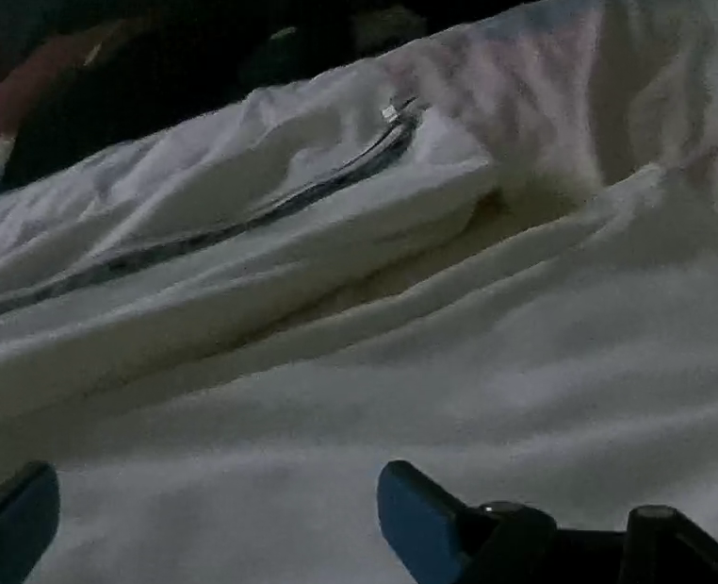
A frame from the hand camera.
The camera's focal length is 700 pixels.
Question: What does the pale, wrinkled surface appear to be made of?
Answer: It appears to be made of soft woven fabric.

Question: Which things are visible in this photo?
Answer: A wrinkled pale cloth with a dark zip-like strip, the gripper's blue-tipped fingers, and a dark background are visible.

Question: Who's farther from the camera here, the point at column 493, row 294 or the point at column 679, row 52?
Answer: the point at column 679, row 52

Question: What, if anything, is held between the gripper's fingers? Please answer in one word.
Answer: Nothing

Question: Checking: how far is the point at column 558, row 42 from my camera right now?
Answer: around 651 mm

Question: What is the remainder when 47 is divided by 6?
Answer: The remainder is 5

